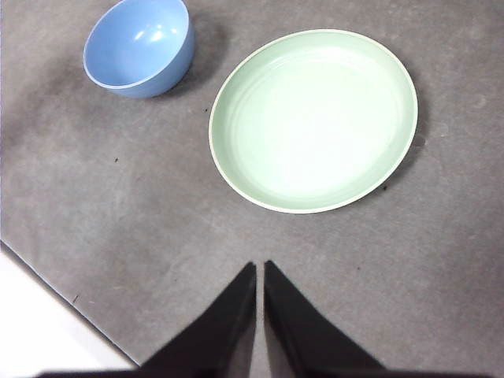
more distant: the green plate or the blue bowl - The blue bowl
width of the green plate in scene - 19.9cm
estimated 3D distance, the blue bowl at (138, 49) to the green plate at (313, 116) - 25.4cm
